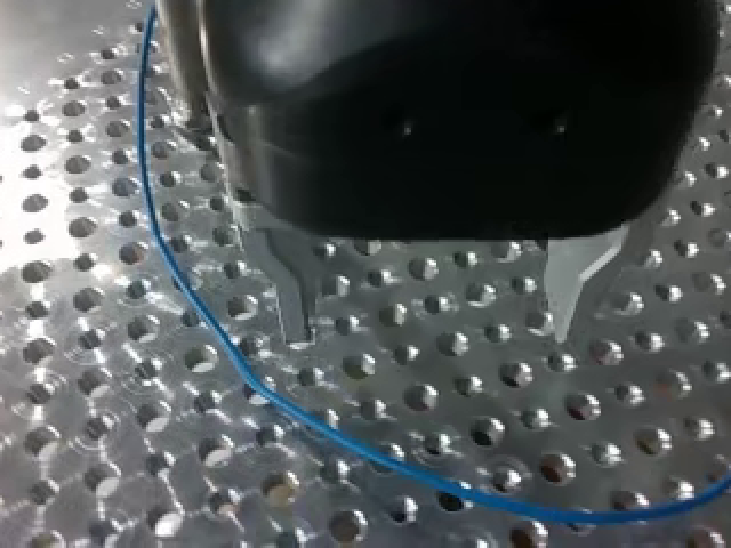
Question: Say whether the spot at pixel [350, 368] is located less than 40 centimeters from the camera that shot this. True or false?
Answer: True

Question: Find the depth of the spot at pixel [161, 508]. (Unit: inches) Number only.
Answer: 6.8

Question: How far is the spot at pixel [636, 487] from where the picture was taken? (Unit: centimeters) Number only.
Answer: 17.8

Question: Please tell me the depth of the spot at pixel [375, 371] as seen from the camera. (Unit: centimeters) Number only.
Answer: 19.6

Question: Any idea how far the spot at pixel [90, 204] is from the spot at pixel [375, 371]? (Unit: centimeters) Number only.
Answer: 11.0

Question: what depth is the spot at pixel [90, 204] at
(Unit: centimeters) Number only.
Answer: 23.0

